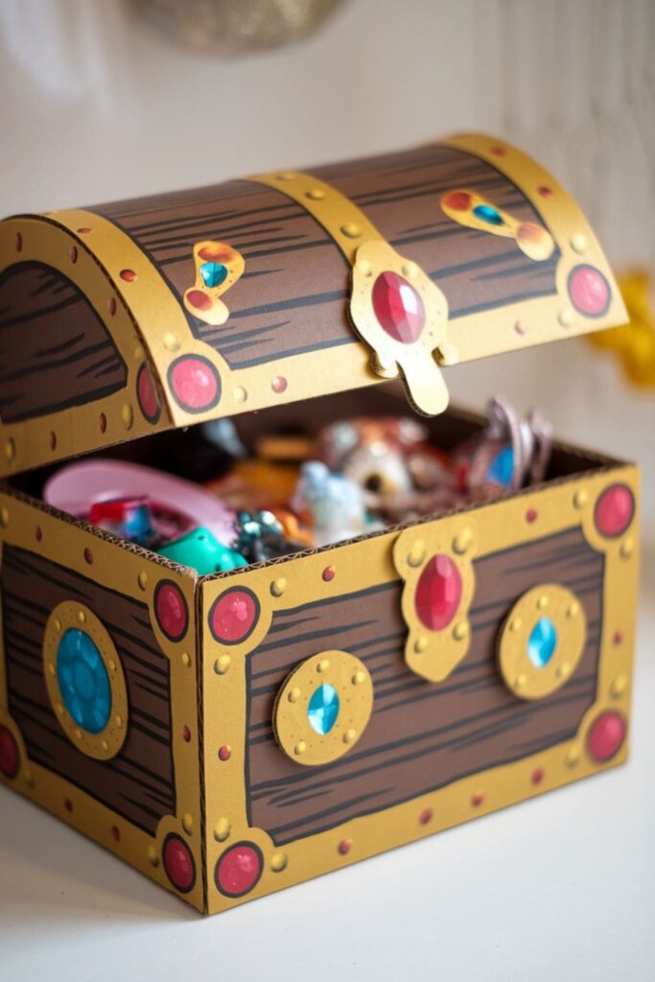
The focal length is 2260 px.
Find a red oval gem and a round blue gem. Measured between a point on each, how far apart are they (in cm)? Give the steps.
Red oval gem: at (438, 592), depth: about 87.8 cm
Round blue gem: at (83, 681), depth: about 88.1 cm
Offset across the image: about 14.2 cm
Depth offset = 88.1 - 87.8 = 0.3 cm
Total distance = sqrt(offset across the image^2 + depth offset^2) = sqrt(14.2^2 + 0.3^2) = 14.2 cm
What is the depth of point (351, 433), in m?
1.03
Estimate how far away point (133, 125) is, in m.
1.08
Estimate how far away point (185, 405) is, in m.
0.80
